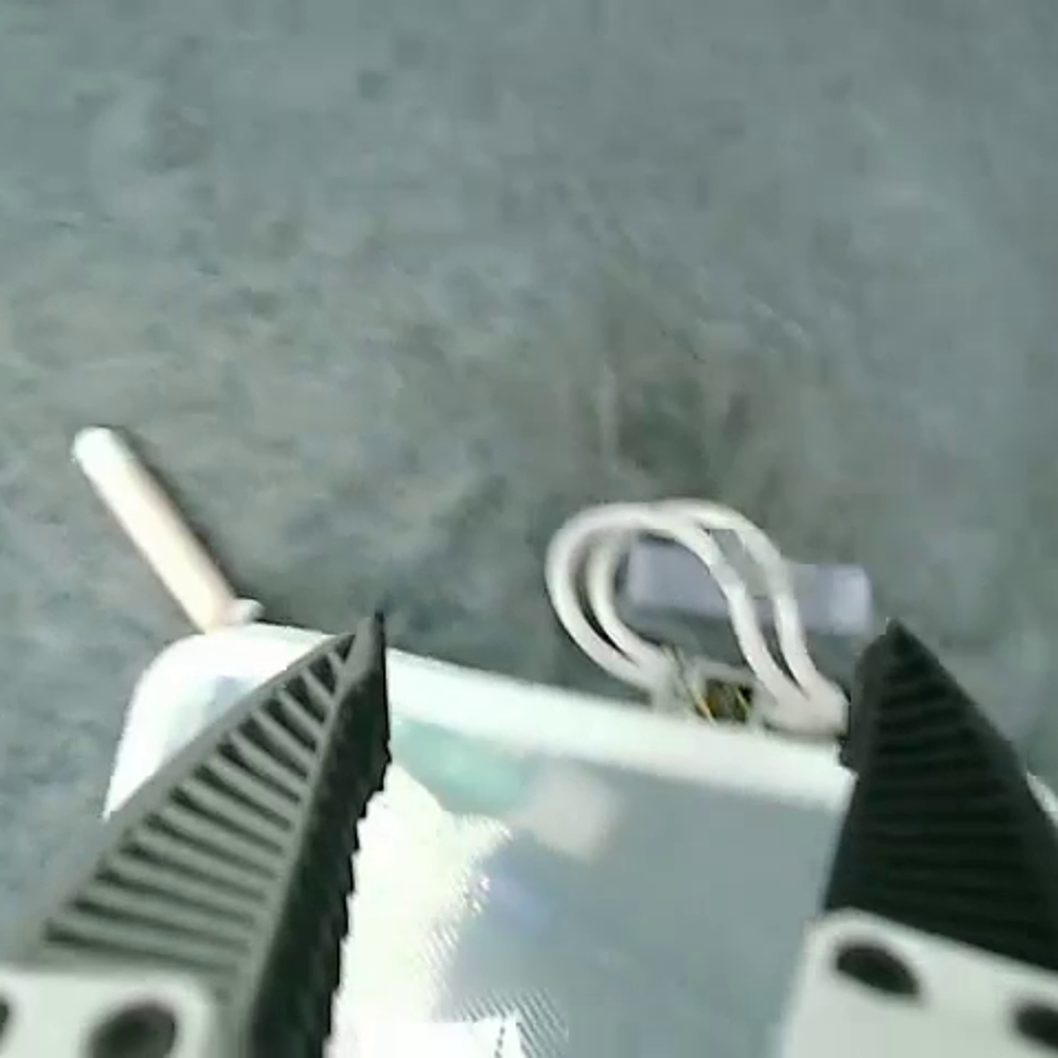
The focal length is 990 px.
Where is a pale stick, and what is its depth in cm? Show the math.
Position in the image: (157, 530)
Opposite edges: (80, 430), (235, 625)
Size in pixels = sqrt((235 - 80)**2 + (625 - 430)**2) = 249 px
Actual size ~ 7.0 cm
Distance = focal length * actual size / size in pixels = 990 * 7.0 / 249 = 27.8 cm
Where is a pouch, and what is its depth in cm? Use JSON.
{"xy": [629, 882], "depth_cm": 25.2}
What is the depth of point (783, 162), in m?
0.284
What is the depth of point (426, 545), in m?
0.266
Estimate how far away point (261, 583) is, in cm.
26.5
